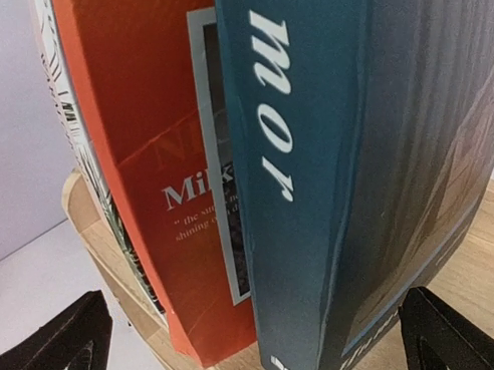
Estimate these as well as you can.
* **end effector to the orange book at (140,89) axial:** 0.8 inches
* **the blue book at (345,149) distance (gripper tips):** 2.5 inches
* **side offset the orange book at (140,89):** left: 1.2 inches
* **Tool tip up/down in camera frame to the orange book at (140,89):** up
